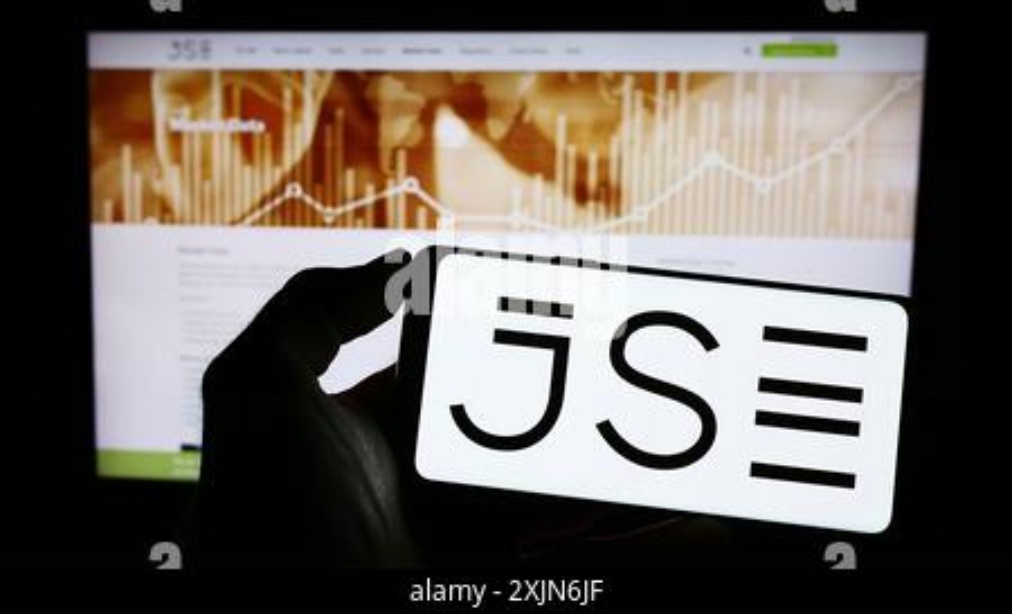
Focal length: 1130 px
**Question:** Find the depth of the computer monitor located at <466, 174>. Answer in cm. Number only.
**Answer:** 72.2

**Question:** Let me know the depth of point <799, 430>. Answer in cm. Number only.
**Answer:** 59.1

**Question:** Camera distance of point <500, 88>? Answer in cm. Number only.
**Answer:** 71.5

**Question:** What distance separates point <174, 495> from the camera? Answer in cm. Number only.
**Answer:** 75.1

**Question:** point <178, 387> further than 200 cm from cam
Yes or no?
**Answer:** no

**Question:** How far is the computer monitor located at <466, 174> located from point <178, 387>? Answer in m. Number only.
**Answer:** 0.235

